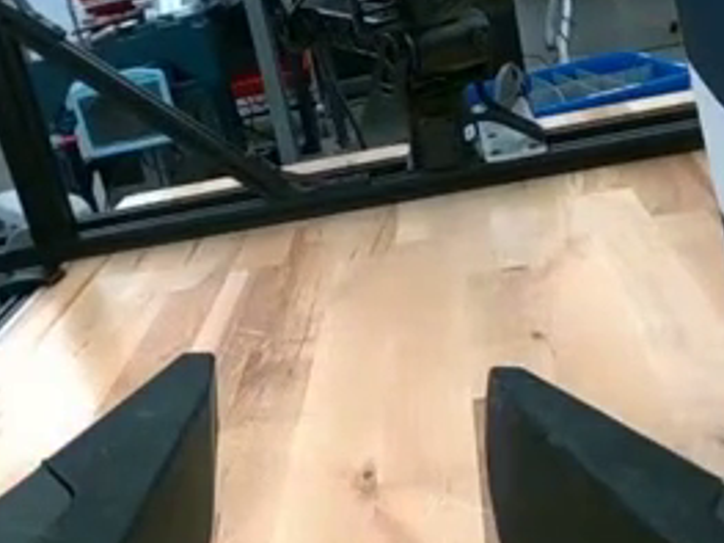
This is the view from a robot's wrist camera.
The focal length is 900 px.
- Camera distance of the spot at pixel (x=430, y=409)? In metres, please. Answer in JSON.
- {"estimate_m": 0.458}
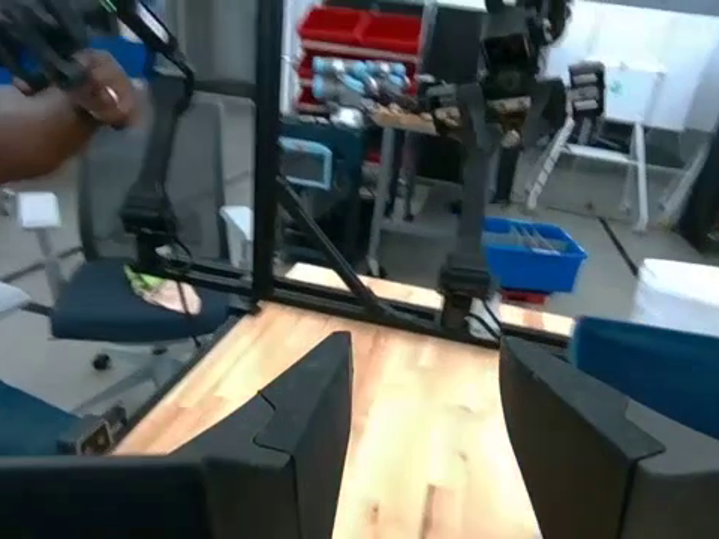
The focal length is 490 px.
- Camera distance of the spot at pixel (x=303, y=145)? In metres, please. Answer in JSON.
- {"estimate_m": 2.554}
